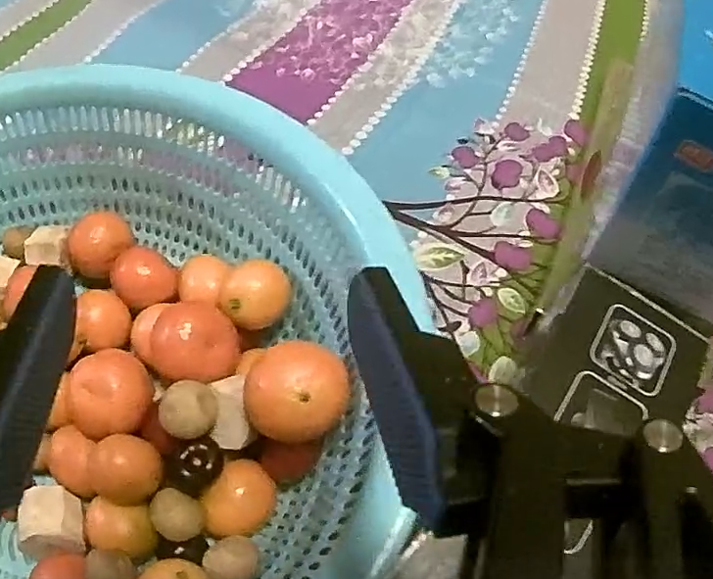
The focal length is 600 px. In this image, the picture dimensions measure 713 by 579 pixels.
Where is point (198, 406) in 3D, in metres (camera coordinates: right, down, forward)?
(-0.065, 0.052, 0.253)

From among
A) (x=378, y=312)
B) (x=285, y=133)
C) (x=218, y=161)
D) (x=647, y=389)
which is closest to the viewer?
(x=378, y=312)

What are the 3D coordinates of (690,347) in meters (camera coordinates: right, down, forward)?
(0.148, 0.034, 0.236)

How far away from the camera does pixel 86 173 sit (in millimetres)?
326

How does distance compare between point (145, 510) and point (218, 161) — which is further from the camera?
point (218, 161)

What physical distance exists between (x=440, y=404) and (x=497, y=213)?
30.8cm

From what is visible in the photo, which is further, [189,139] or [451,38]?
[451,38]

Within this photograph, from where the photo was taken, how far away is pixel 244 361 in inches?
11.48

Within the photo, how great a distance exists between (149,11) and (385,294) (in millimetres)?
455

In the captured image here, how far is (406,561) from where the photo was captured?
19.4 centimetres

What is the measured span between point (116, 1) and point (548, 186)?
400 millimetres

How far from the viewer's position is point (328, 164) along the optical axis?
10.76 inches

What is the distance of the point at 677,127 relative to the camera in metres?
0.189

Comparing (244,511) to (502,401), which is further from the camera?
(244,511)

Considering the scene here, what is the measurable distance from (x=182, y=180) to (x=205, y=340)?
10.2 cm

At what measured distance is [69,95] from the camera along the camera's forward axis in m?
0.296

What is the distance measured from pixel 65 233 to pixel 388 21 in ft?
1.042

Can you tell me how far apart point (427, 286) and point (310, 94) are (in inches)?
6.87

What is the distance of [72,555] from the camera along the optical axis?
238 mm

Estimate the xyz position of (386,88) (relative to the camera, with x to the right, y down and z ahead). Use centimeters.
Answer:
(2.5, -14.7, 43.3)

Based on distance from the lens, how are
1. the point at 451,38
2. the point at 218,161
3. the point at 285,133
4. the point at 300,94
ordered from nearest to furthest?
the point at 285,133
the point at 218,161
the point at 300,94
the point at 451,38

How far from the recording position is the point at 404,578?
0.191 m

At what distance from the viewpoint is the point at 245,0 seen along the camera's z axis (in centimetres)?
47.3
